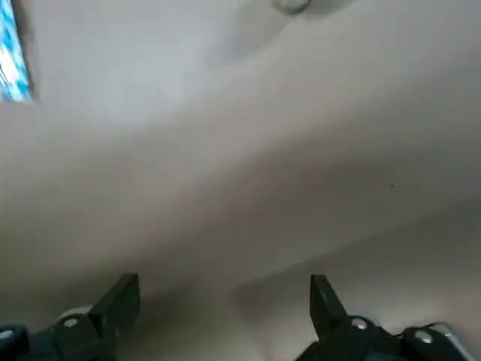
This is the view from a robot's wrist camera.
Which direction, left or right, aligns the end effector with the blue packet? left
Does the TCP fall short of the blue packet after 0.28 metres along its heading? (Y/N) N
